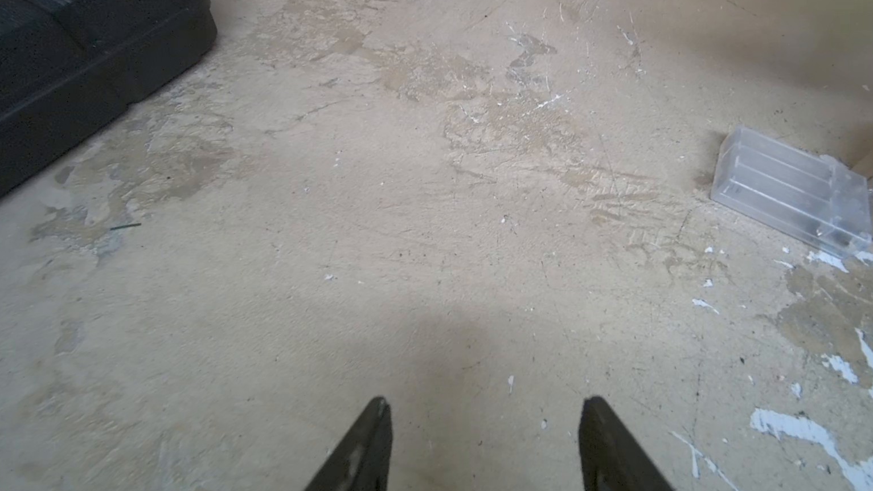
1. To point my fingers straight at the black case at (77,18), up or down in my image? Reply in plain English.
Up, as the camera sees it.
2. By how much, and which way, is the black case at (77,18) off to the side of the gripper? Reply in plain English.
Something like 19.9 centimeters left.
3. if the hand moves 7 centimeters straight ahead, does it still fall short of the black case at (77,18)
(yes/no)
yes
